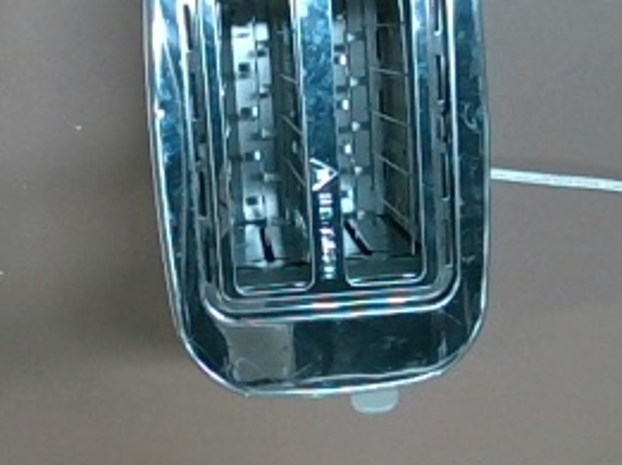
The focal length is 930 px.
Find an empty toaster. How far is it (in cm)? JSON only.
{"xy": [322, 153], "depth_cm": 42.4}
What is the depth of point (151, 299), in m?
0.618
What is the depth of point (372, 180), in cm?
51.0
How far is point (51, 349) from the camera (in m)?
0.622
